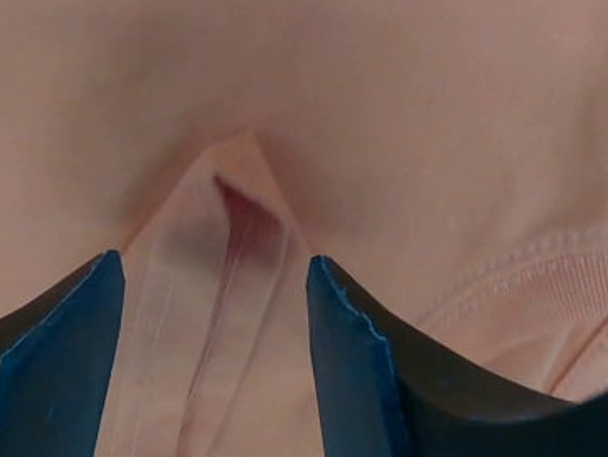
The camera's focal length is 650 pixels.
Q: distance from camera to point <10, 383>? Roughly is fine. Tell me briefly.
A: Roughly 8 centimetres from the viewpoint.
Q: How far is point <204, 308> located from point <189, 194>? Roughly is fine. Tell me briefly.
A: Approximately 4 centimetres.
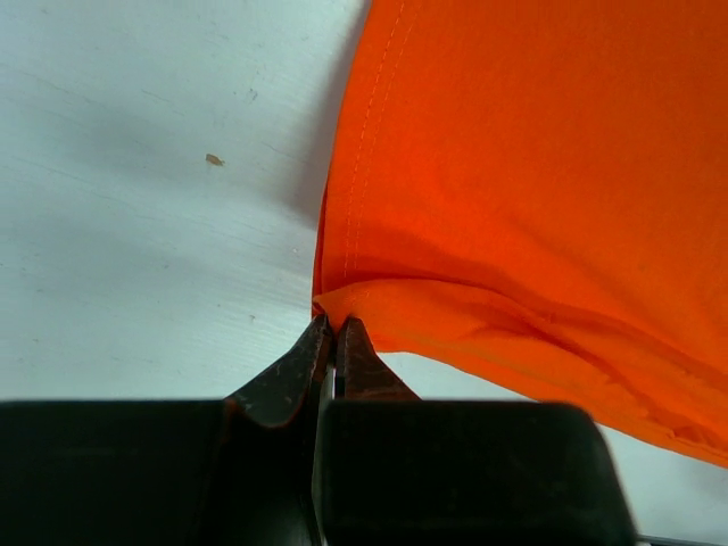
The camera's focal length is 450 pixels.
Q: distance from camera to point <204, 190>? Roughly is fine. Tell me briefly.
A: Roughly 18 centimetres from the viewpoint.
Q: How far is point <165, 324> located from point <425, 275>? Roughly is fine. Tell me briefly.
A: Approximately 13 centimetres.
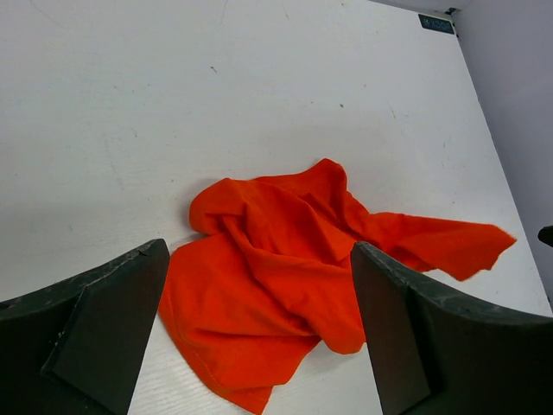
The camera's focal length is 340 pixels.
Q: distance from camera to point <305, 85>? Roughly is fine. Tell me briefly.
A: Roughly 50 centimetres from the viewpoint.
Q: How far is point <305, 85> located from point <26, 224>? Roughly is fine. Tell me briefly.
A: Approximately 39 centimetres.
